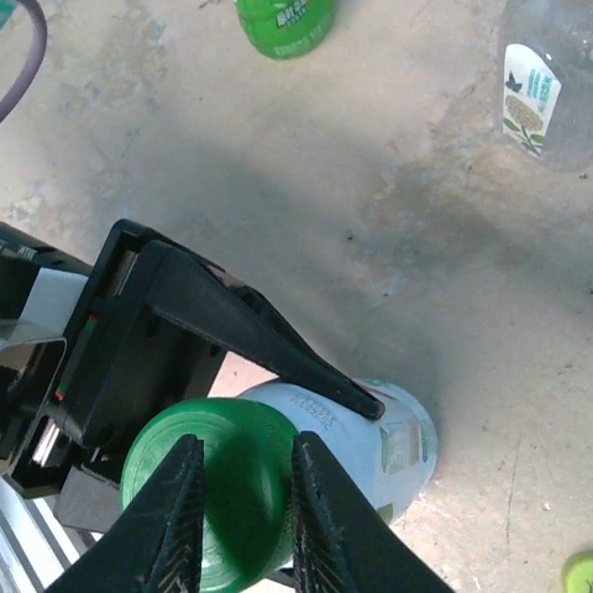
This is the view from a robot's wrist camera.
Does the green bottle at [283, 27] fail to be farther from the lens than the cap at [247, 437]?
no
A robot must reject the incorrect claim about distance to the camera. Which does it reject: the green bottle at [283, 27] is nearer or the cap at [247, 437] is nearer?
the green bottle is nearer
